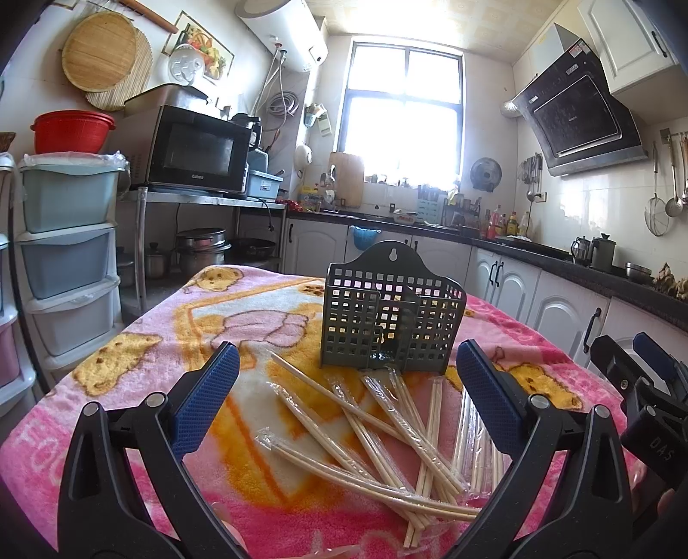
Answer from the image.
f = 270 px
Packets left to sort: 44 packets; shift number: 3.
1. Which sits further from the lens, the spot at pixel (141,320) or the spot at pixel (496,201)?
The spot at pixel (496,201)
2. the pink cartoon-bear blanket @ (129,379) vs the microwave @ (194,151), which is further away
The microwave
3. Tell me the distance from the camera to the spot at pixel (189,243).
92.9 cm
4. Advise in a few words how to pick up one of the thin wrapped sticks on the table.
Grip gently around the middle
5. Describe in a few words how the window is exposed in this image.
Overexposed, washed-out white
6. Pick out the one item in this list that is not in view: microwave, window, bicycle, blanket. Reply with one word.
Bicycle
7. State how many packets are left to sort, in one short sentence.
There are 44 packets left to sort.
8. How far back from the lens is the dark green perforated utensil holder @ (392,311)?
32.1 cm
